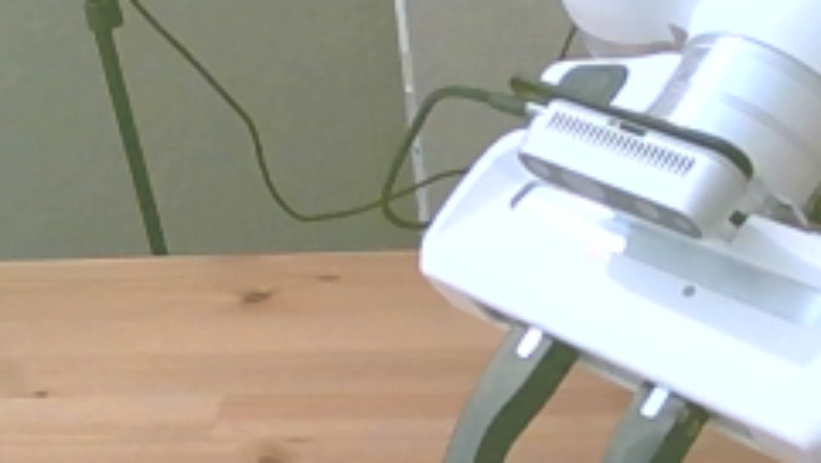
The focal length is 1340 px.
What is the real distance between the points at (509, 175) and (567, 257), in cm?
5.1
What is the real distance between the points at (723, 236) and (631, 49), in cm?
12.1
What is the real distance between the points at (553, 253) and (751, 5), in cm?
12.0
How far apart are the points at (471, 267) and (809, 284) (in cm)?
13.7
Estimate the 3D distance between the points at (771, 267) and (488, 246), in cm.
11.7
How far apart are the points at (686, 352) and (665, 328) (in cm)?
1.3
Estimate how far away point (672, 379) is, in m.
0.473
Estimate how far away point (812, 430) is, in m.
0.442
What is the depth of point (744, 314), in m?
0.471
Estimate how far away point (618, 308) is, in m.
0.493
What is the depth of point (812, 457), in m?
0.453
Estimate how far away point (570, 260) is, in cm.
51.2
